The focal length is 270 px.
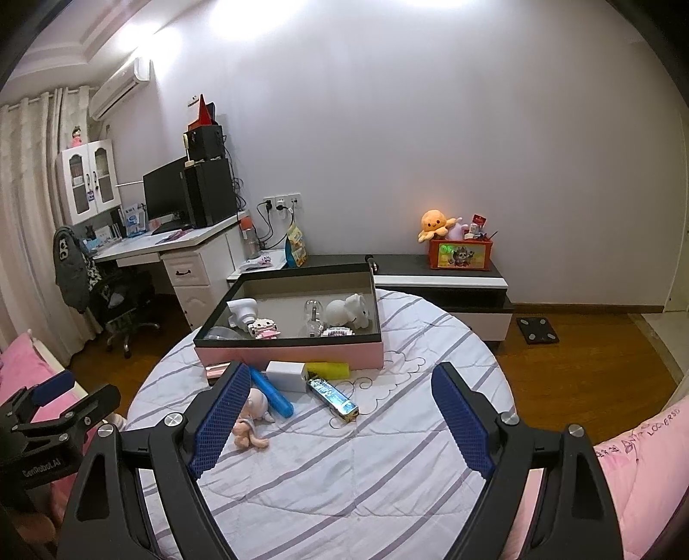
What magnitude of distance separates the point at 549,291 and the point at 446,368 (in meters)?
1.88

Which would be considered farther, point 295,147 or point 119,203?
point 119,203

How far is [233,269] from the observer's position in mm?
1452

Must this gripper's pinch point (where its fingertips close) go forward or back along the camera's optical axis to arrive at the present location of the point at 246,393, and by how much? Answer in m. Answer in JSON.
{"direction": "back", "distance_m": 0.023}

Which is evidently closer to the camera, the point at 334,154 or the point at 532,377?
the point at 532,377

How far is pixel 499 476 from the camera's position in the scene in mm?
46

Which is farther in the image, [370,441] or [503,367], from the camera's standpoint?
[503,367]

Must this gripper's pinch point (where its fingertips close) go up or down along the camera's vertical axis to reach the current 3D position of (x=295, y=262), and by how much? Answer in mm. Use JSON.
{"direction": "up", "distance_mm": 220}

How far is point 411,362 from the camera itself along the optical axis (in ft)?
1.16

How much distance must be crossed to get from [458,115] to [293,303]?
1.31m

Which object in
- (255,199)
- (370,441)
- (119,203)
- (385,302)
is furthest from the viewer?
(119,203)

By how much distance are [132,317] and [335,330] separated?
6.700ft

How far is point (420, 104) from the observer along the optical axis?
3.529 ft

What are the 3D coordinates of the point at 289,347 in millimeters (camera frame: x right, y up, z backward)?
(-66, -69, -344)

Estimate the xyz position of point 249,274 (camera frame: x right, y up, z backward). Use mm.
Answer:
(-194, 45, -549)

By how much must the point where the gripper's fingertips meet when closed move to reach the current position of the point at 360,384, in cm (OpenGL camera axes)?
(2.6, -8.0, -20.4)

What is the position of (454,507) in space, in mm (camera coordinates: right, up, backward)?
(107, -196, -168)

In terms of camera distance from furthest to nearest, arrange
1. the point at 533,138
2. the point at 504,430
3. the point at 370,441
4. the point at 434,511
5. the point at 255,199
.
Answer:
the point at 255,199
the point at 533,138
the point at 370,441
the point at 434,511
the point at 504,430

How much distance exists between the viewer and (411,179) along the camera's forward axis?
129.7cm

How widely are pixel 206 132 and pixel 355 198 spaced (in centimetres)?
93.7

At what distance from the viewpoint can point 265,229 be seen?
1.60 meters

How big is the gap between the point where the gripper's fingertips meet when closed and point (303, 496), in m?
0.18

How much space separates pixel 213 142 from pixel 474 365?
5.182 feet

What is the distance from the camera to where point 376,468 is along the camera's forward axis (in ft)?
0.74

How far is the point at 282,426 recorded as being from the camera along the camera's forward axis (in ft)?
0.93

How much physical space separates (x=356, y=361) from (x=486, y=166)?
1.37m

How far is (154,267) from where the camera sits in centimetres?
195.5
